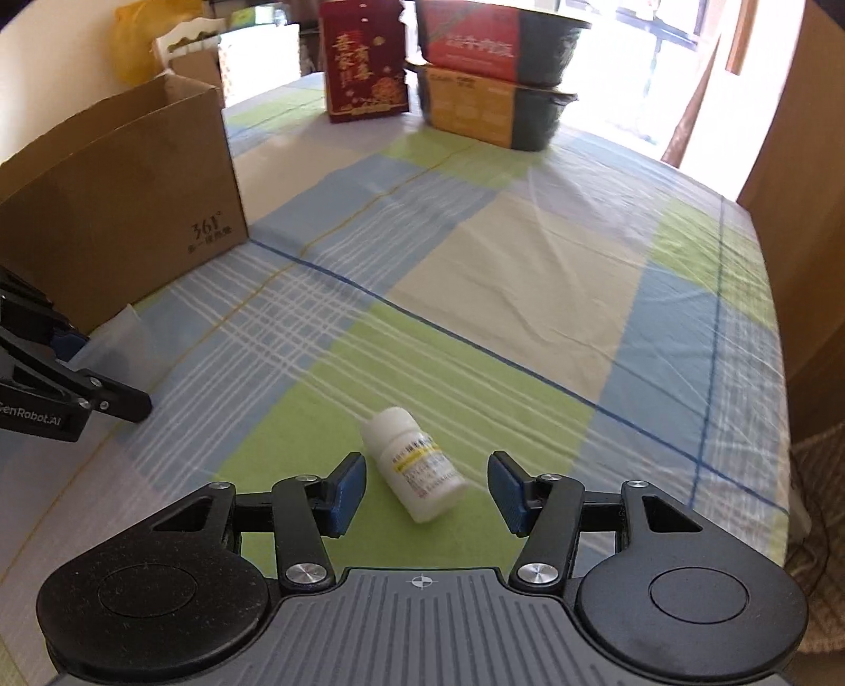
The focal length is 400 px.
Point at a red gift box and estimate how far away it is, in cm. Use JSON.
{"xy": [367, 58], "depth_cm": 36.8}
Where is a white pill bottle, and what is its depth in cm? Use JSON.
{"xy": [418, 470], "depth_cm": 15.6}
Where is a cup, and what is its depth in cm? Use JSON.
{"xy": [119, 343], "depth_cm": 17.1}
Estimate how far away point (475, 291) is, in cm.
25.6
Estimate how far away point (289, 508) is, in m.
0.081
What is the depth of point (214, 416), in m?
0.194
